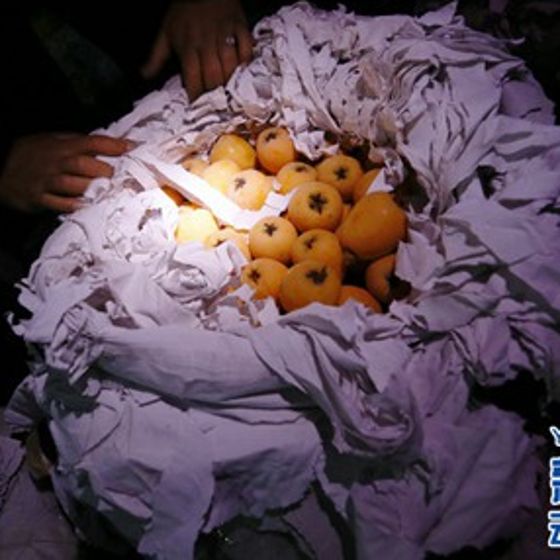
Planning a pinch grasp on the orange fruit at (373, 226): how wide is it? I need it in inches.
2.0
